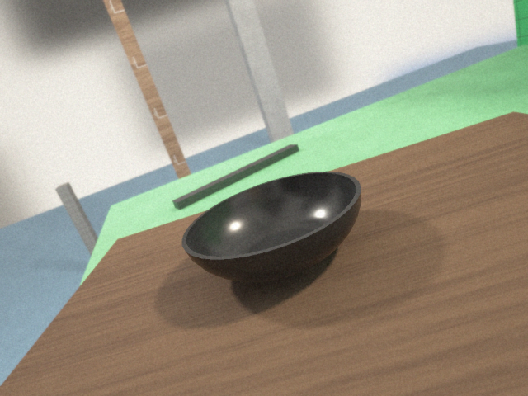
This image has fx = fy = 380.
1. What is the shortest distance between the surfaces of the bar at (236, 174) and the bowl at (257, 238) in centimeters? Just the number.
16.4
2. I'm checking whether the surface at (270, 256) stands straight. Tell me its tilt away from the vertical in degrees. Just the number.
12
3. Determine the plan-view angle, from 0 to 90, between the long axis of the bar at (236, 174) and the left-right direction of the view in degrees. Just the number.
33
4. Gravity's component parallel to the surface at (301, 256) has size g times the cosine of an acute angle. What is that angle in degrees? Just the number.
26
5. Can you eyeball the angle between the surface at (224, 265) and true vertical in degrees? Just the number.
12
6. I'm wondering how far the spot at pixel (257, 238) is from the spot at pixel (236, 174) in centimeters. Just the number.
20.6
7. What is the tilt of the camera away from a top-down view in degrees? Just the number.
72
